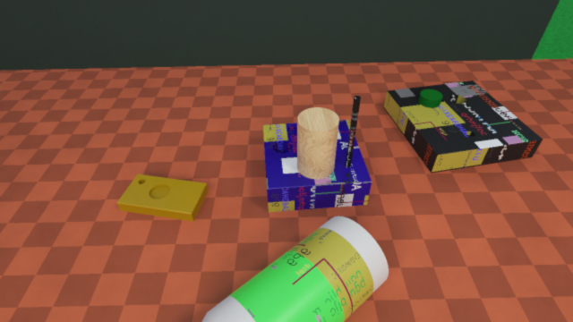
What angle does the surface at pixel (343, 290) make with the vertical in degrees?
43 degrees.
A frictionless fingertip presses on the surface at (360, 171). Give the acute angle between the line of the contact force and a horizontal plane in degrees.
90 degrees.
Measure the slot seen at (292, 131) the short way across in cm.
0.9 cm.
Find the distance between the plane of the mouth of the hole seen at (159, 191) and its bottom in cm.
0.3 cm.
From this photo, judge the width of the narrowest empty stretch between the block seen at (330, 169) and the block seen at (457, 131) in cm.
6.5 cm.
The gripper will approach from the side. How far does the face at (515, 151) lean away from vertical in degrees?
0 degrees.
